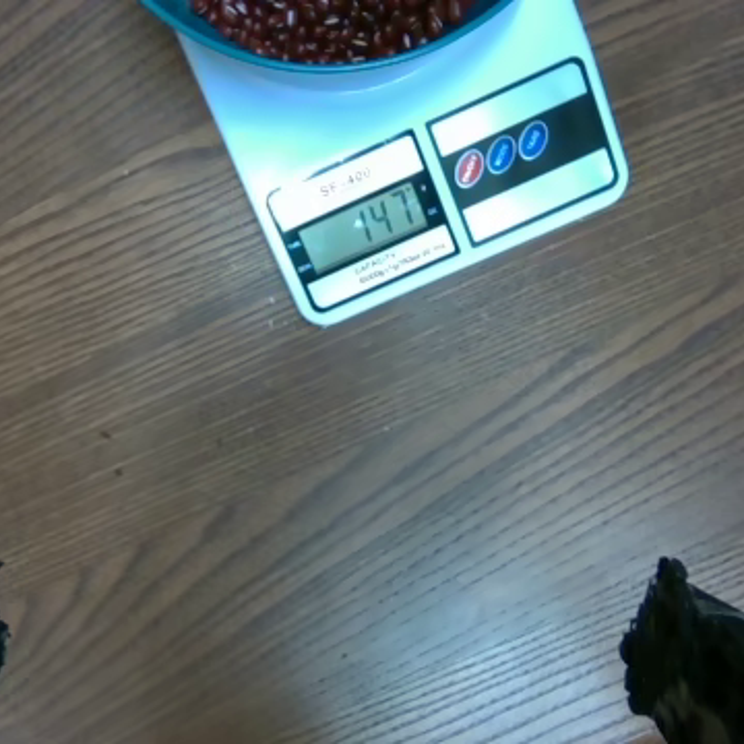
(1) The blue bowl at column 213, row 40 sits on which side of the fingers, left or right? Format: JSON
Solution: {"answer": "left"}
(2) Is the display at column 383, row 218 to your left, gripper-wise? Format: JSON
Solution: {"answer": false}
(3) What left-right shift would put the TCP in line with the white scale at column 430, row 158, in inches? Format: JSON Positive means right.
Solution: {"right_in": 1.7}
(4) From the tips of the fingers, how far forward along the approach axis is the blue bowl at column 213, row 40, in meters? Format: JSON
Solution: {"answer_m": 0.195}
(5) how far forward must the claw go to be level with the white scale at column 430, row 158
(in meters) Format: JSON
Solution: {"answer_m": 0.223}
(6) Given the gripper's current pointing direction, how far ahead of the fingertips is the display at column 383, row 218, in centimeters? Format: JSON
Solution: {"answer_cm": 21.8}
